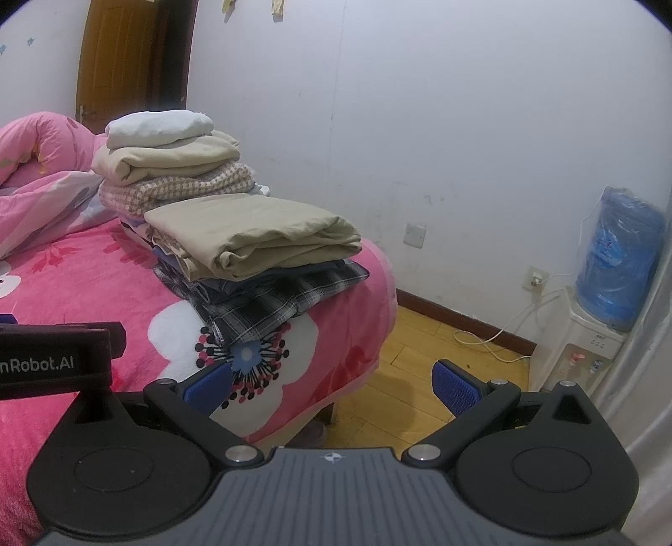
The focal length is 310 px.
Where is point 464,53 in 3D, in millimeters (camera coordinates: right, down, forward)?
(466, -833, 807)

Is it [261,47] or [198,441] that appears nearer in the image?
[198,441]

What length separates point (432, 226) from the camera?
114.5cm

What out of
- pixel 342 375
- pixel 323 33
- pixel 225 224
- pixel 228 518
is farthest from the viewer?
pixel 323 33

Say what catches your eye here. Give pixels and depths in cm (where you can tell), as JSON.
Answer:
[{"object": "brown door", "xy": [130, 59], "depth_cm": 158.4}, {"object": "beige folded garment", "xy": [252, 235], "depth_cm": 28.3}, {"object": "wooden floor", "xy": [420, 357], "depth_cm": 107.1}, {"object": "blue bottle", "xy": [618, 269]}]

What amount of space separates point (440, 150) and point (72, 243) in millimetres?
1164

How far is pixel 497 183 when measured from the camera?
94.7cm

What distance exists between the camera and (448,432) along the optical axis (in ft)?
0.21

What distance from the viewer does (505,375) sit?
0.98m

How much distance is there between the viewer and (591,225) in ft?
2.60

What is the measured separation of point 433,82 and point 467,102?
5.82 inches

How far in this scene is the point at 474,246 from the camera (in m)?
1.08

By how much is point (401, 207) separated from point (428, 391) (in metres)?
0.70

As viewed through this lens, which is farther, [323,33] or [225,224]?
[323,33]

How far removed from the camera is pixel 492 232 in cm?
102.3

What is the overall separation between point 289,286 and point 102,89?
8.174ft

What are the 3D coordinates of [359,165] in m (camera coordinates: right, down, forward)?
(0.106, -0.503, 1.217)

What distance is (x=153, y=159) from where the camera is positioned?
38.7cm
